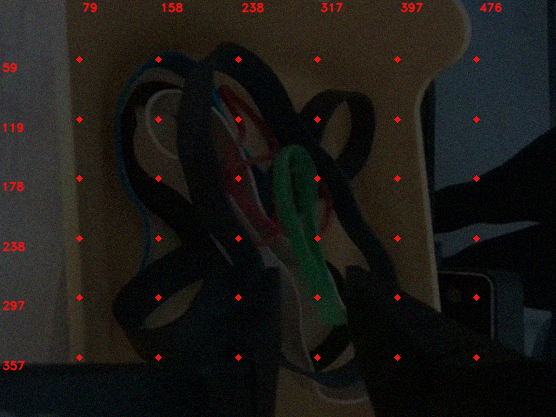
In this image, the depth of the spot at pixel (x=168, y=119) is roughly 6.1 inches.
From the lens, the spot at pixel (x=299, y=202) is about 6.2 inches away.
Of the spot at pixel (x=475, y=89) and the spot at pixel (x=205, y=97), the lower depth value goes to the spot at pixel (x=205, y=97).
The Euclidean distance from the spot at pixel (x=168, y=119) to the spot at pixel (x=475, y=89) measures 66.9 inches.
